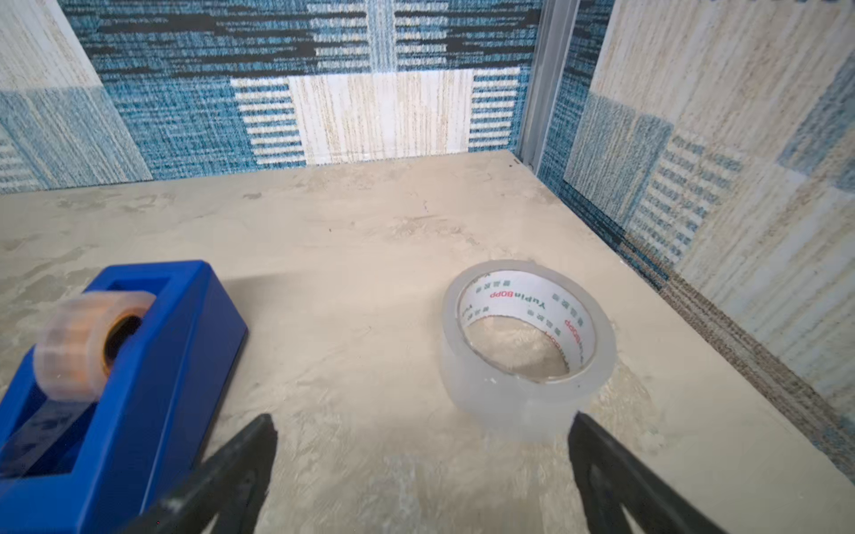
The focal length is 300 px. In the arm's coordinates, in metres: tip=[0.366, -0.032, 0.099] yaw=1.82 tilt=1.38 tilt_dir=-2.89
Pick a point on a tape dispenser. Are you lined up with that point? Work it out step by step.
Tape dispenser: pixel (115, 369)
Where the gripper would land, going straight down: (426, 522)
Error right in the image ≈ -0.135 m
Error up in the image ≈ 0.032 m
Image right, in the arm's axes = (cos(yaw), sin(yaw)) = (cos(1.82), sin(1.82)) = (-0.247, 0.969)
Image up, in the arm's axes = (-sin(yaw), cos(yaw)) = (-0.969, -0.247)
Move = error right × image right + error up × image up = -0.135 × (-0.247, 0.969) + 0.032 × (-0.969, -0.247) = (0.002, -0.139) m
New position = tip + move = (0.366, -0.032) + (0.002, -0.139) = (0.368, -0.171) m
Distance to move = √(0.002² + (-0.139)²) = 0.139 m
Lined up (within 0.02 m)? 0.139 ≥ 0.02, so no
